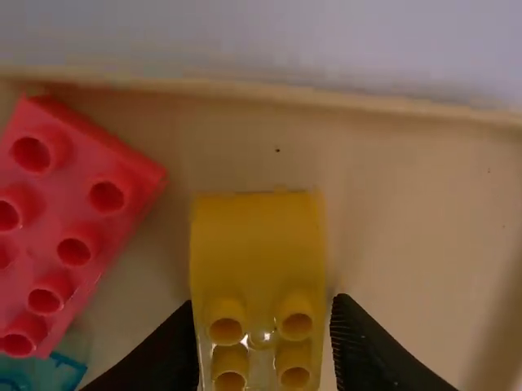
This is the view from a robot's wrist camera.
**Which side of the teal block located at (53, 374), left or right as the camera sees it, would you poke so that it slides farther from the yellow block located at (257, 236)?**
Right.

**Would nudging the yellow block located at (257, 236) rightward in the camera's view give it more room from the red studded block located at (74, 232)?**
Yes.

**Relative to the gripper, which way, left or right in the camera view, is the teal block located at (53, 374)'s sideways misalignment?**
Left.

